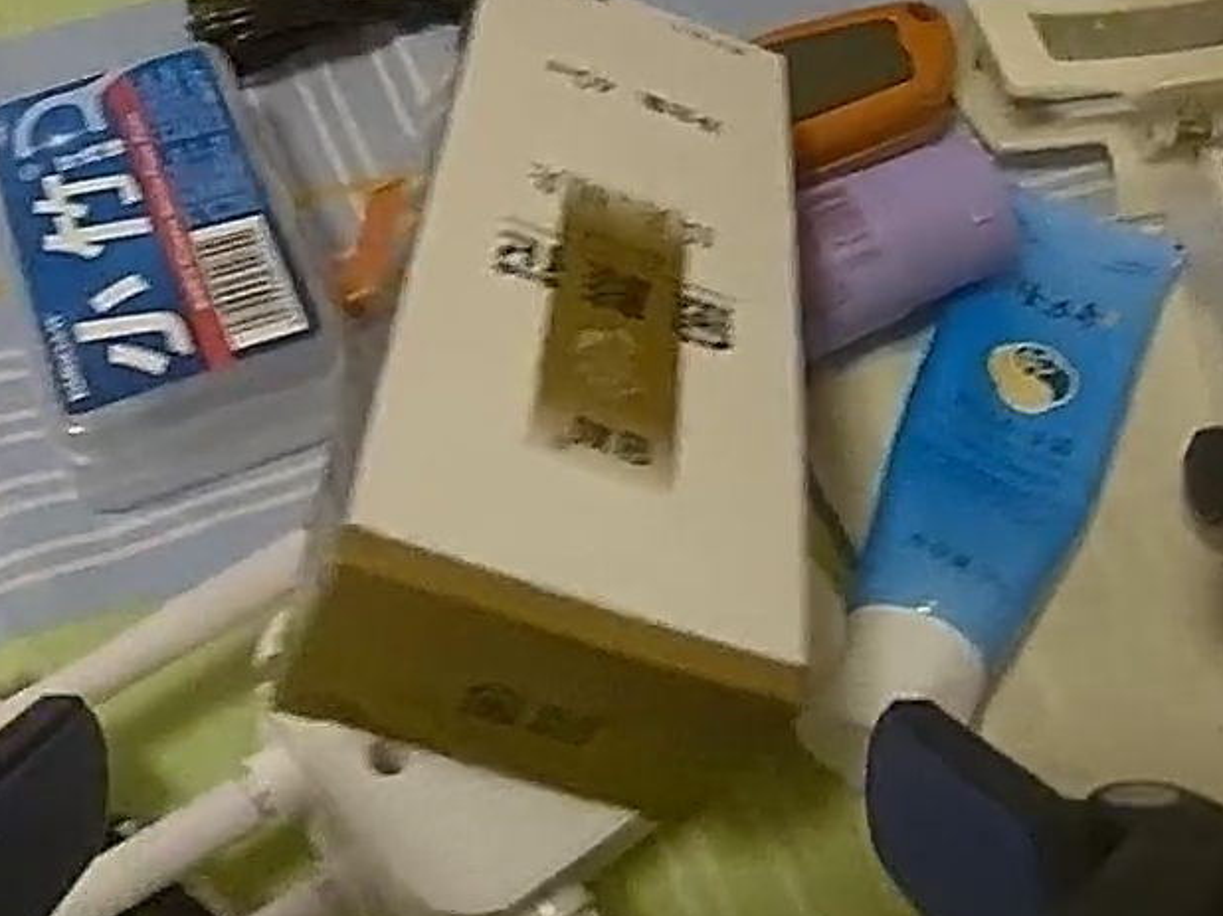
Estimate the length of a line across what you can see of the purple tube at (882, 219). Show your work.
Real span ≈ 2.9 cm
Endpoints: (858, 170), (925, 305)
Apparent span = sqrt((925 - 858)^2 + (305 - 170)^2) = 151 px
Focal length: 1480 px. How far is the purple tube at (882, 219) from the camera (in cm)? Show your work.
Depth = focal length * real span / apparent span = 1480 * 2.9 / 151 = 28.4 cm
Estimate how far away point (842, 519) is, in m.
0.272
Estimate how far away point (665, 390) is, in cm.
19.4
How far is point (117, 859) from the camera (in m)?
0.205
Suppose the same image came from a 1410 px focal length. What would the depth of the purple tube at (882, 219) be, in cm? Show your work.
Depth = focal length * real span / apparent span = 1410 * 2.9 / 151 = 27.1 cm
